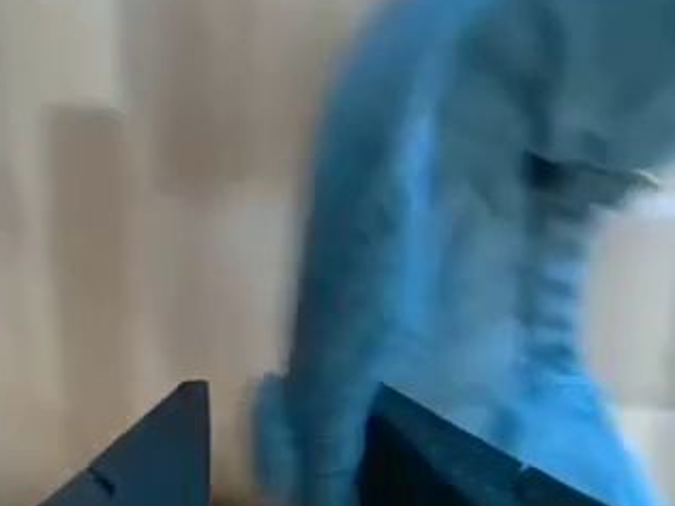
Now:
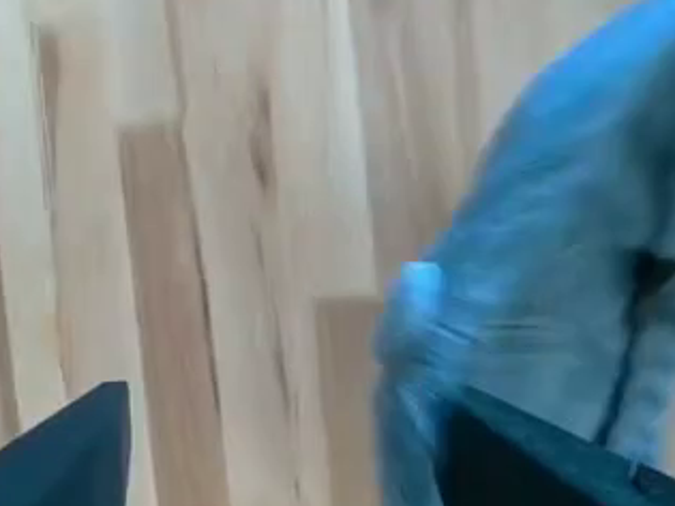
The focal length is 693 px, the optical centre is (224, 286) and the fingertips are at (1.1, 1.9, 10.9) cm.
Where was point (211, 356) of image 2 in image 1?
out of view
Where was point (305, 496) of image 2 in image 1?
[32, 331]
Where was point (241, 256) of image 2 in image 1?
out of view
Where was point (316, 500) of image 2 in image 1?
[44, 335]
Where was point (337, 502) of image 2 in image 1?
[67, 343]
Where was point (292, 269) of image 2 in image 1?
[21, 69]
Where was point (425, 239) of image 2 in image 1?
[186, 46]
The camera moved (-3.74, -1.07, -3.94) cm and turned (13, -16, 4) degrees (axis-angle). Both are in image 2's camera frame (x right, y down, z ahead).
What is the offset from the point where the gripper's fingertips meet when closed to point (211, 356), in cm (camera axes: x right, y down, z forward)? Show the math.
In image 1: out of view, so can't triangulate
Estimated depth ≈ 37.1 cm
Right of the camera = (x − centre x) × depth / focal length = (211 − 224) × 37.1 / 693 = -0.7 cm
Down from the camera = (y − centre y) × depth / focal length = (356 − 286) × 37.1 / 693 = 3.7 cm
Offset = (right, down, depth) − fingertips = (-0.7, 3.7, 37.1) − (1.1, 1.9, 10.9) = (-1.8, 1.8, 26.2) cm
If I closed now, would that point be between the fingertips? no
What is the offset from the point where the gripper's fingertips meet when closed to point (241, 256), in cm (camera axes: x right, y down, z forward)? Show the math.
In image 1: out of view, so can't triangulate
Estimated depth ≈ 36.0 cm
Right of the camera = (x − centre x) × depth / focal length = (241 − 224) × 36.0 / 693 = 0.9 cm
Down from the camera = (y − centre y) × depth / focal length = (256 − 286) × 36.0 / 693 = -1.6 cm
Offset = (right, down, depth) − fingertips = (0.9, -1.6, 36.0) − (1.1, 1.9, 10.9) = (-0.2, -3.5, 25.1) cm
If I closed now, would that point be between the fingertips? no
